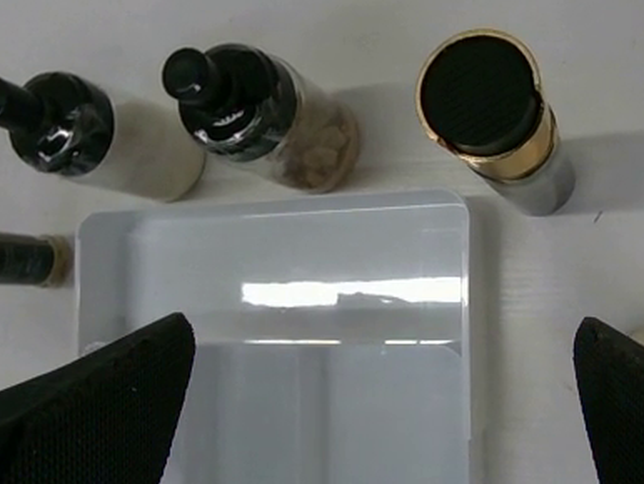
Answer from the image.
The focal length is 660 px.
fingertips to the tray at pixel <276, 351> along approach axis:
5.5 inches
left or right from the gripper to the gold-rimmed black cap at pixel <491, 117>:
right
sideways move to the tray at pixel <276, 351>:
left: 3.1 inches
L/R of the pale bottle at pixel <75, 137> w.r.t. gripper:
left
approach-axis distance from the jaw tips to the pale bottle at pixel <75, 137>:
7.6 inches
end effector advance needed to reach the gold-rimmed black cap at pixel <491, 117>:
3.7 inches
